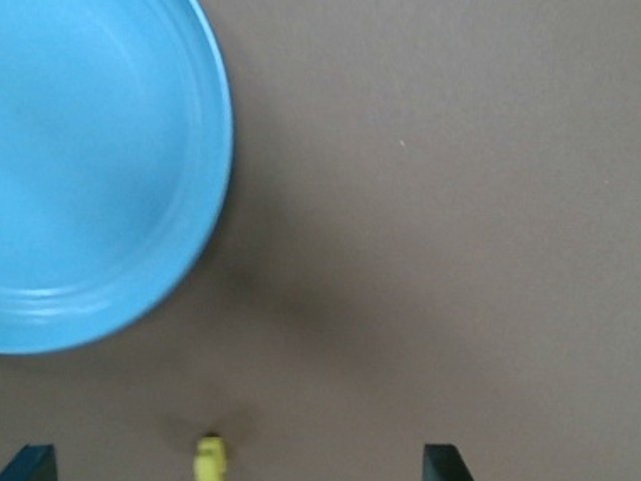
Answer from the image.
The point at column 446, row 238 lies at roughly 303 millimeters from the camera.
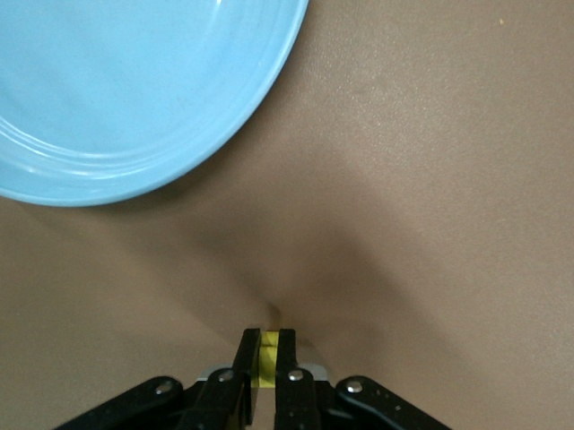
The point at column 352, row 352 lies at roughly 164 millimeters from the camera.
